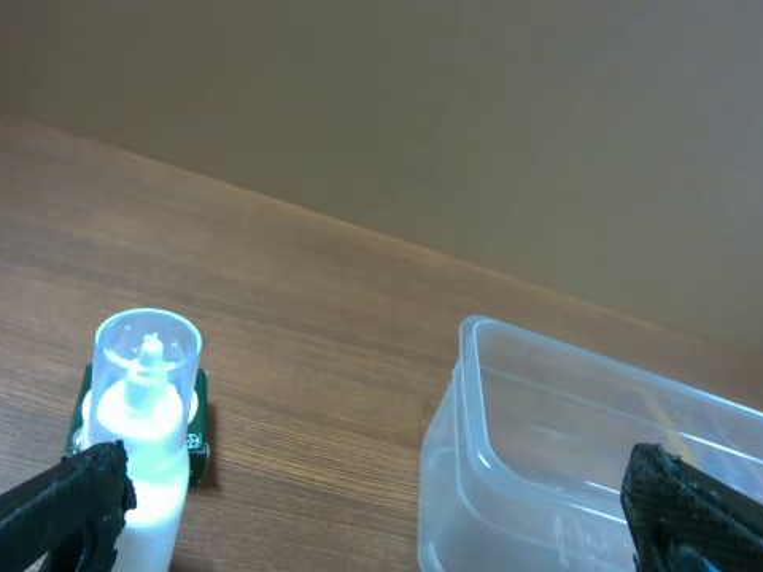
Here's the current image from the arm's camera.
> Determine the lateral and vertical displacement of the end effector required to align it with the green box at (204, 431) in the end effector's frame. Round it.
Go 0.09 metres left and 0.11 metres down.
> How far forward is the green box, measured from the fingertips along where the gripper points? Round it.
Something like 0.14 metres.
